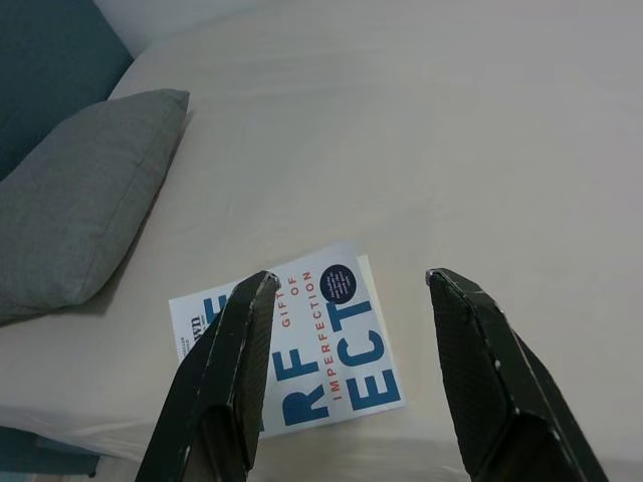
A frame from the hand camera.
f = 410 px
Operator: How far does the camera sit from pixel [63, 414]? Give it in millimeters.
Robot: 472 mm.
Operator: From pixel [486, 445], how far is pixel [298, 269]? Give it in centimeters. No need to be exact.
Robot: 31 cm.
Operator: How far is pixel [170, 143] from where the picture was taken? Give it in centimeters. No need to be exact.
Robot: 64 cm.
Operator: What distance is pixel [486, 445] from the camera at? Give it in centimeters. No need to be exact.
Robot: 7 cm.
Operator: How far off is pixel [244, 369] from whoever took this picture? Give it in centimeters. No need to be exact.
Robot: 7 cm.
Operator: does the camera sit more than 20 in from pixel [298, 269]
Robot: No.
